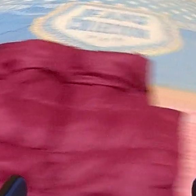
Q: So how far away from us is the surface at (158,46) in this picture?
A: around 38.9 centimetres
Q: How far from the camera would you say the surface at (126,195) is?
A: around 13.2 centimetres
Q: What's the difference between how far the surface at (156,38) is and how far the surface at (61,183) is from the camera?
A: around 27.5 centimetres
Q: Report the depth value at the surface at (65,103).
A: around 19.7 centimetres
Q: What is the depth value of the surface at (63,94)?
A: around 20.7 centimetres
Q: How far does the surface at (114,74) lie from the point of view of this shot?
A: around 23.3 centimetres
